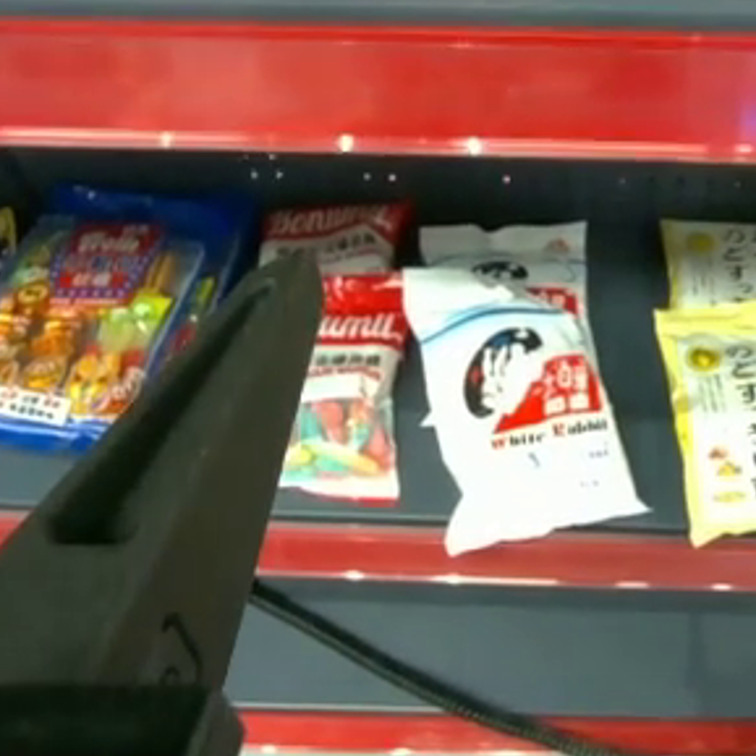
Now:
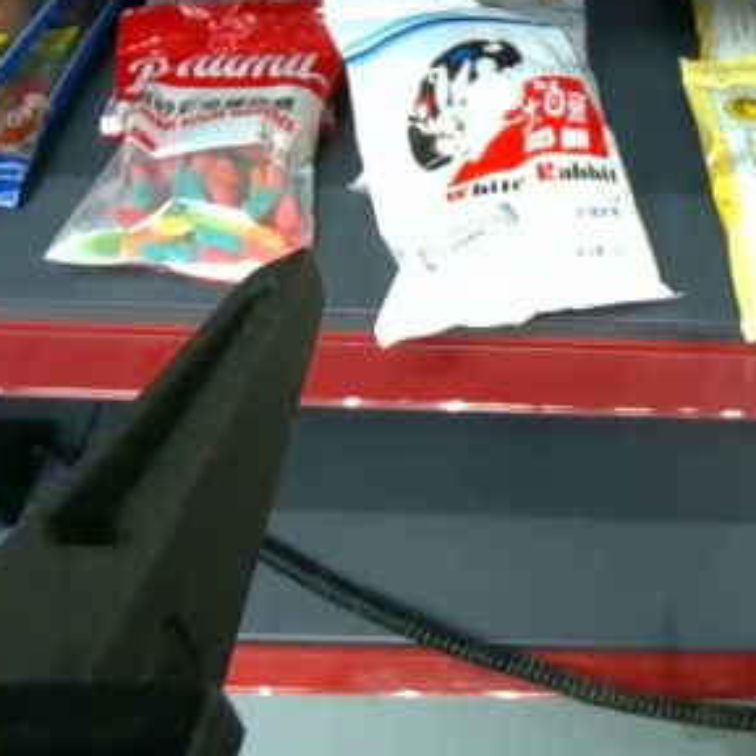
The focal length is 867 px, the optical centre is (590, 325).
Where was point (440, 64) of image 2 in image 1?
[486, 346]
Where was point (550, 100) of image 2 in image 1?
[561, 375]
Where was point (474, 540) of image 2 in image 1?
[497, 628]
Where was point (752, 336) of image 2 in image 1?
[697, 543]
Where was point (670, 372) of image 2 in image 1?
[643, 563]
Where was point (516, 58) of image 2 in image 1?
[538, 343]
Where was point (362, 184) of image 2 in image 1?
[430, 424]
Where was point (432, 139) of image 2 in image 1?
[480, 396]
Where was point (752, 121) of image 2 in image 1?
[703, 372]
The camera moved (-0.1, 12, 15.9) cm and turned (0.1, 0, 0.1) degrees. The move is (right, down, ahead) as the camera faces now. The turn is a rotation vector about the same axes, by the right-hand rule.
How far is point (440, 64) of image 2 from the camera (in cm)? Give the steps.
In image 1: (486, 346)
Lens distortion: small
Corrected for the turn = (486, 346) rotated by (-0.1, 0, -0.1) degrees = (486, 348)
Shift in y = 348 - 64 = 284 px
Pixels from centre = 348 - 325 = 23 px
Depth = (focal length * move down - pixels from centre * move ahead) / shift = (867 * 12 - 23 * 15.9) / 284 = (10404 - 365.7) / 284 = 10038.3 / 284 = 35.3 cm
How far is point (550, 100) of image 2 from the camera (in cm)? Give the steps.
In image 1: (561, 375)
Lens distortion: small
Corrected for the turn = (561, 375) rotated by (-0.1, 0, -0.1) degrees = (561, 377)
Shift in y = 377 - 100 = 277 px
Pixels from centre = 377 - 325 = 52 px
Depth = (focal length * move down - pixels from centre * move ahead) / shift = (867 * 12 - 52 * 15.9) / 277 = (10404 - 826.8) / 277 = 9577.2 / 277 = 34.6 cm
